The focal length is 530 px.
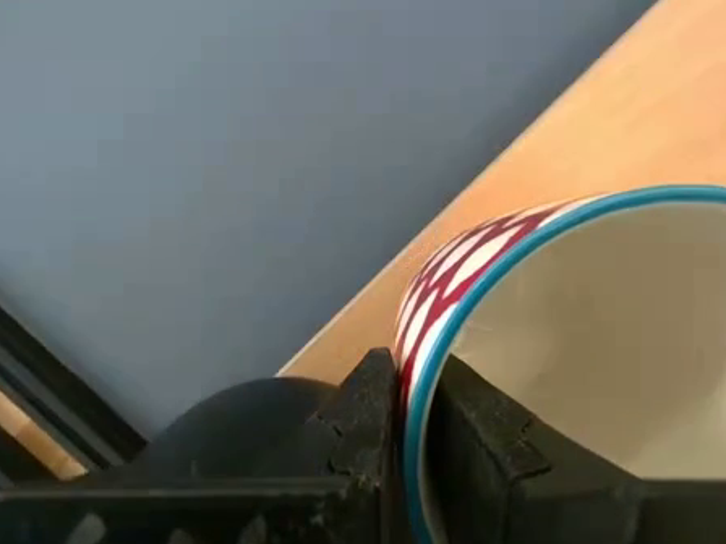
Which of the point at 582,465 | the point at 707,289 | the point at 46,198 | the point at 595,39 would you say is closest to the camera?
the point at 582,465

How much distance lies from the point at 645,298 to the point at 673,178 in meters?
0.080

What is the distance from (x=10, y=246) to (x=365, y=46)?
0.199m

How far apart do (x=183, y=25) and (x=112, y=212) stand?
0.304ft

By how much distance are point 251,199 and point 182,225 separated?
37mm

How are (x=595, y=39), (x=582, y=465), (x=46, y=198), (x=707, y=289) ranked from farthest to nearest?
(x=46, y=198), (x=595, y=39), (x=707, y=289), (x=582, y=465)

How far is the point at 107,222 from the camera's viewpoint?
252 millimetres

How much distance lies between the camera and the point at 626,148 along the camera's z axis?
0.181 m

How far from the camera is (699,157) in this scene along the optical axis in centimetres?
17.9

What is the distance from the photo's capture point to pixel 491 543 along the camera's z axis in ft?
0.206

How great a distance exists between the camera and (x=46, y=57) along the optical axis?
9.45 inches

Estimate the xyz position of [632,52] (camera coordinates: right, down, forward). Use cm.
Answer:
(9.0, -7.3, 17.4)

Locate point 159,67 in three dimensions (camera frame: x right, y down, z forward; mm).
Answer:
(-91, -92, 236)

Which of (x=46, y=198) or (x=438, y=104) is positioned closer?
(x=438, y=104)

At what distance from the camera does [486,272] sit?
0.269ft

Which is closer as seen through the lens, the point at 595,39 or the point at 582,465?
the point at 582,465

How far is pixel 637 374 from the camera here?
0.425 ft

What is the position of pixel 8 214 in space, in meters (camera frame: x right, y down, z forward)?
(-0.175, -0.028, 0.257)

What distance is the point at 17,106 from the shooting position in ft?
0.808

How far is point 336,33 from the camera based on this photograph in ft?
0.735

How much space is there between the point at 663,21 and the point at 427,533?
0.176 m

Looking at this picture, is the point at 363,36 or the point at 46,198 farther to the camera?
the point at 46,198

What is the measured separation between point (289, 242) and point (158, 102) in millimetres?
87
